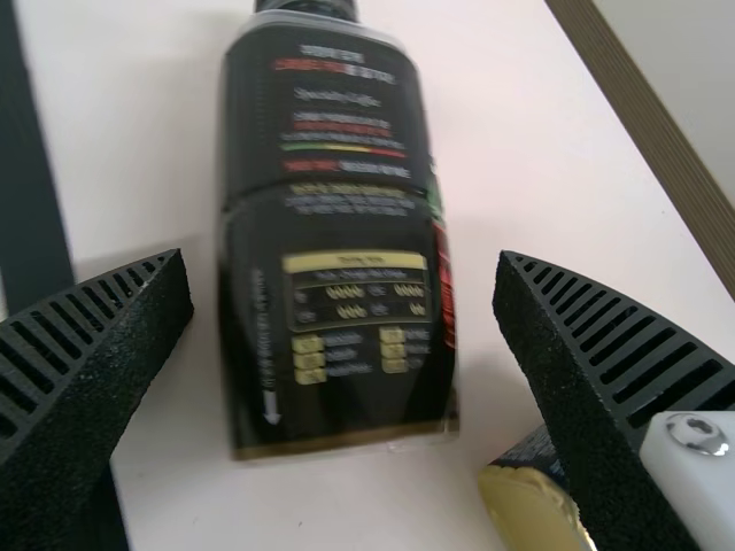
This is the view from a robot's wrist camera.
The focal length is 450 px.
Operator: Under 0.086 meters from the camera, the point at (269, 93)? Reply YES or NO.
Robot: NO
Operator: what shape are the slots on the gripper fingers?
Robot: they're long and narrow with rounded ends.
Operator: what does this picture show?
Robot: a gripper's two black slotted fingers are open around a dark labelled bottle on a pale surface, with part of a gold-ended object at the lower right.
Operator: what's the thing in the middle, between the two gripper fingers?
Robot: a black bottle with a printed label
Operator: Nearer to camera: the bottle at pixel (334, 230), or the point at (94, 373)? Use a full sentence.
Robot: Weighing the bottle at pixel (334, 230) against the point at (94, 373) for camera distance, the nearer is the point at (94, 373).
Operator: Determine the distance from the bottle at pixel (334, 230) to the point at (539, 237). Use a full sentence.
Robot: The Euclidean distance from the bottle at pixel (334, 230) to the point at (539, 237) measures 0.145 meters.
